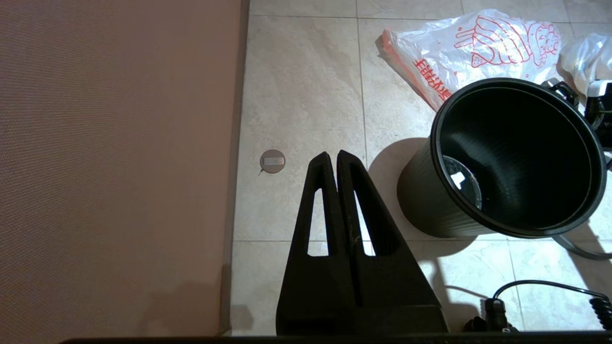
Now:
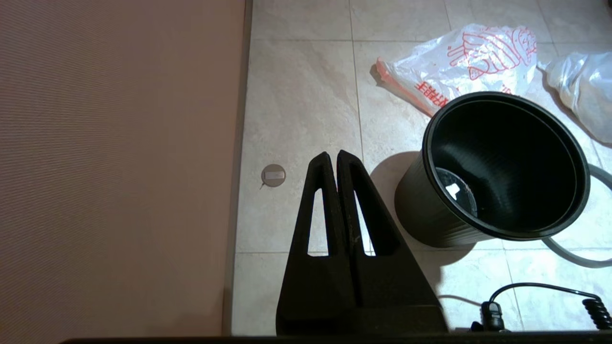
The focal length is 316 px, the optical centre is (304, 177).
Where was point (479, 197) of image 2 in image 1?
[485, 186]
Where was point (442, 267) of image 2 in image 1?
[444, 258]
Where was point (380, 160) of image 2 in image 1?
[383, 147]
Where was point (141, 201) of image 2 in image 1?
[129, 200]
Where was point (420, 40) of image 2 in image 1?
[429, 18]
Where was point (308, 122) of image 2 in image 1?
[309, 105]
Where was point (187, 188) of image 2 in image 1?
[181, 180]
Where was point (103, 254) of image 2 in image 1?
[87, 263]
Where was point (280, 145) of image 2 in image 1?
[280, 130]
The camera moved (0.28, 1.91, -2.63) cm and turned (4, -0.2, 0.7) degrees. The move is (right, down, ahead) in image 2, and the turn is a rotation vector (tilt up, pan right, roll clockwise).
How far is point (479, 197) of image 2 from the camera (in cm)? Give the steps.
Match in image 1: (485, 186)
Lens distortion: small
With the camera's turn undone = (485, 186) rotated by (-4, 0.2, -0.7) degrees = (487, 206)
Shift in y = 206 - 197 = 9 px, too small to triangulate
Depth by eye ≈ 72.7 cm
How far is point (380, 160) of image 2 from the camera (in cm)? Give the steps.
Match in image 1: (383, 147)
Lens distortion: small
With the camera's turn undone = (383, 147) rotated by (-4, 0.2, -0.7) degrees = (384, 168)
Shift in y = 168 - 160 = 8 px, too small to triangulate
Depth by eye ≈ 79.3 cm
